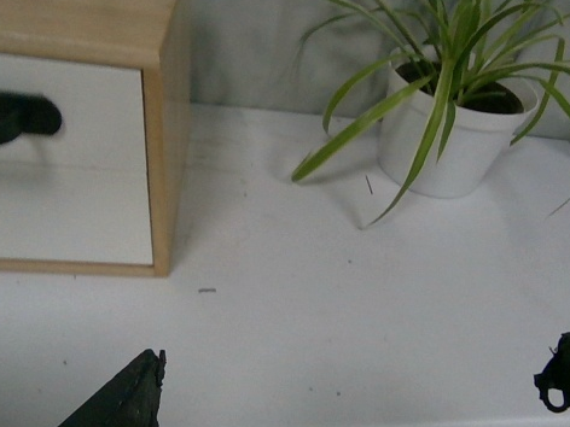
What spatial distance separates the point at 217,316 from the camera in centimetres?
41.4

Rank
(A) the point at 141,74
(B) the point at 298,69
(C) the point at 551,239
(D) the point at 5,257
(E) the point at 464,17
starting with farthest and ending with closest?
(B) the point at 298,69 > (C) the point at 551,239 > (E) the point at 464,17 > (D) the point at 5,257 > (A) the point at 141,74

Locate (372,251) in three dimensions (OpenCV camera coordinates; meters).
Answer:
(0.094, 0.041, 0.511)

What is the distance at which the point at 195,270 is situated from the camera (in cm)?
45.2

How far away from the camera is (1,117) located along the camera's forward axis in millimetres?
299

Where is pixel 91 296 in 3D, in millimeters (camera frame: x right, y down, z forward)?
(-165, 71, 410)

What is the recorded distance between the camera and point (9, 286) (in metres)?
0.405

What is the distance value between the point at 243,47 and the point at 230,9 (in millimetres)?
51

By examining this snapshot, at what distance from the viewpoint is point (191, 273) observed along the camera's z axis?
1.470ft

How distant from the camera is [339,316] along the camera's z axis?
43.5 centimetres

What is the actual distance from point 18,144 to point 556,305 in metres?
0.510

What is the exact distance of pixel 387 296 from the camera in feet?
1.523

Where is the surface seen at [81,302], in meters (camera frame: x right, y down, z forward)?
(-0.171, 0.075, 0.404)

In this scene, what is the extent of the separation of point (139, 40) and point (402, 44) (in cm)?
35.0

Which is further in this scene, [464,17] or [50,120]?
[464,17]

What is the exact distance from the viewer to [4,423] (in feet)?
1.044

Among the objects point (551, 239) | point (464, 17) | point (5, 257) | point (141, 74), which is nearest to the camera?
point (141, 74)

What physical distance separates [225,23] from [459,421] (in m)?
0.507

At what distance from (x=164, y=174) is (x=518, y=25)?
0.439 metres

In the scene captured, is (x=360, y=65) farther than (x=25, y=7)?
Yes

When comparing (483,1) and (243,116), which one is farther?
(243,116)

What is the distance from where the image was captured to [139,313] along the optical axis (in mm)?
404

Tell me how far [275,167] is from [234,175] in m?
0.056
